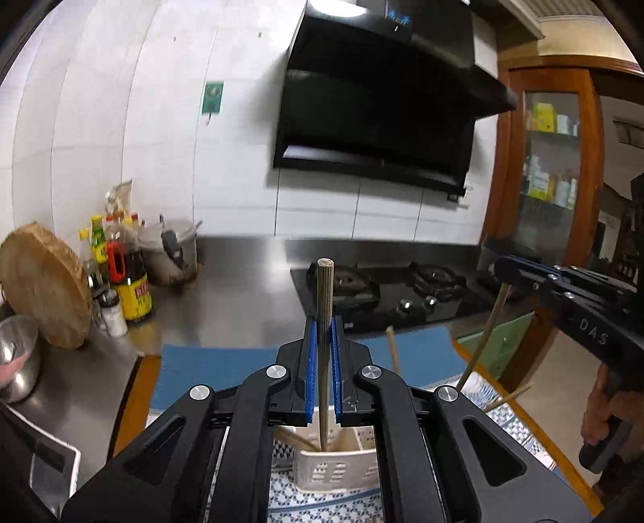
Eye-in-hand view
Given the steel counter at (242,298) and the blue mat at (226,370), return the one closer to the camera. The blue mat
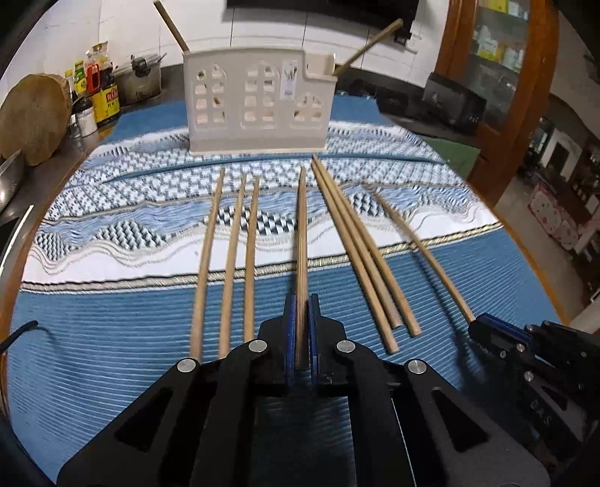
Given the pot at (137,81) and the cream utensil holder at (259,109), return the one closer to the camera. The cream utensil holder
